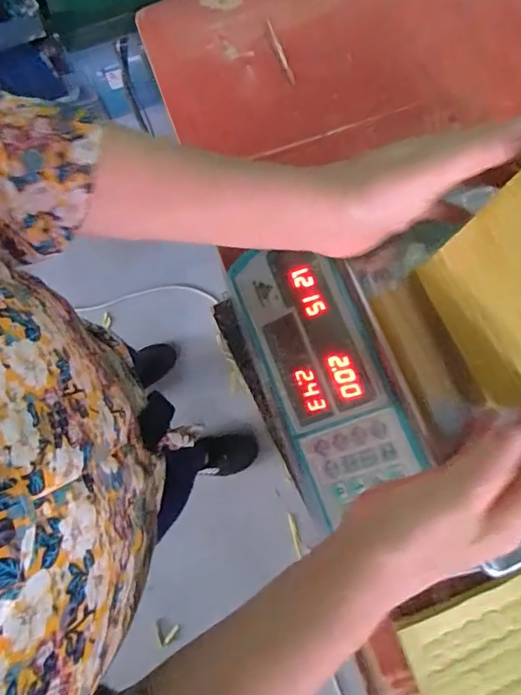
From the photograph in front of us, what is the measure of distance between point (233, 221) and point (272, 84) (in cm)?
30.4

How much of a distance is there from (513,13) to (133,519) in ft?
2.183

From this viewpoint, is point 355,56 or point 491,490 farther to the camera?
point 355,56

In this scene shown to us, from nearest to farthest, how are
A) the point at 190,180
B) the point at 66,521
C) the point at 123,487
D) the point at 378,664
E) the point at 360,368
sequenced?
the point at 66,521, the point at 190,180, the point at 123,487, the point at 360,368, the point at 378,664

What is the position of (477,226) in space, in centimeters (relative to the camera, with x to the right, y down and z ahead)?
(13.2, -7.6, 28.9)

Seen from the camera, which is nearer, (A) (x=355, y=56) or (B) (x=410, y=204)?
(B) (x=410, y=204)

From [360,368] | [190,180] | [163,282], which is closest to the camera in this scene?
[190,180]

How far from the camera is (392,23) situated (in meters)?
0.513

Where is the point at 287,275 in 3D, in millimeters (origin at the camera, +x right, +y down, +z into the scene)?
(24, -68, 421)

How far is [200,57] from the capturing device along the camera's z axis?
51.0 centimetres

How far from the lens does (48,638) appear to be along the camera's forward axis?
23.3 cm

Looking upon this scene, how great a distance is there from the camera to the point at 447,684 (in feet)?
1.406

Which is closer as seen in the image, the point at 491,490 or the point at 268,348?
the point at 491,490

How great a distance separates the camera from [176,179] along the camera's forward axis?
28.1 cm

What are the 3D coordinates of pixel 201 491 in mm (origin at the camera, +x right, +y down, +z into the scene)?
(-149, 347, 1277)

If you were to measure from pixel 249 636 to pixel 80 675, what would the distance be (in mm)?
106

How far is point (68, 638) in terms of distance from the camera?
0.244 meters

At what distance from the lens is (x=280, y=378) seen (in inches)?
17.12

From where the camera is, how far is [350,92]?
1.674 feet

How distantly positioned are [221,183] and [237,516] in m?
1.093

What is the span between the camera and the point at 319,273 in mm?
409

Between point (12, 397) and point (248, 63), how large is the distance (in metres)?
0.458

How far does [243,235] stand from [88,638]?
228mm
